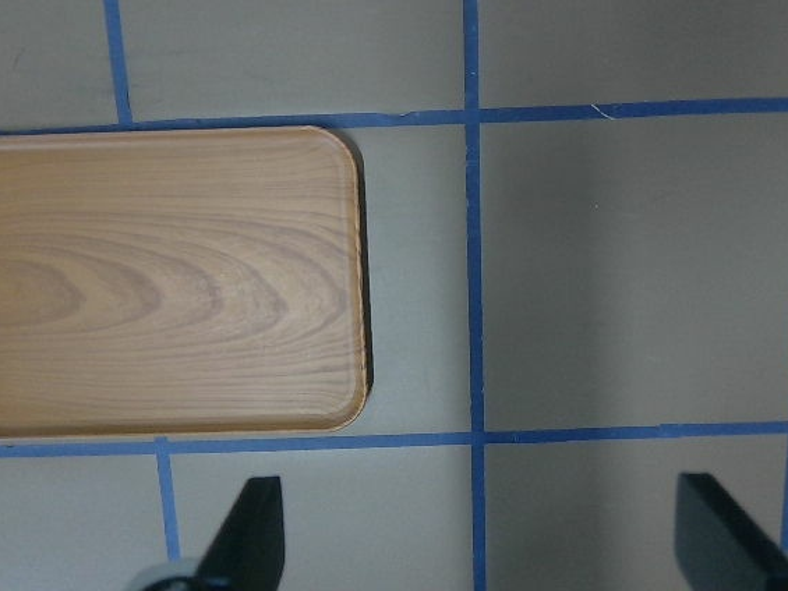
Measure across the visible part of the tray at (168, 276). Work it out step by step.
Physical size ≈ 22.5 cm
Edges: (166, 131), (172, 431)
Size in the image = sqrt((172 - 166)^2 + (431 - 131)^2) = 300 px
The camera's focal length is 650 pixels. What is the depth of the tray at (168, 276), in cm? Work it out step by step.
Distance = focal length * physical size / size in the image = 650 * 22.5 / 300 = 48.8 cm
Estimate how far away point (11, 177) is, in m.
0.460
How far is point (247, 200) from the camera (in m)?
0.462
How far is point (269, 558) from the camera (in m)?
0.135
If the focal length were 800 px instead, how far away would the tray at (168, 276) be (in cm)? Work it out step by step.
Distance = focal length * physical size / size in the image = 800 * 22.5 / 300 = 60.0 cm
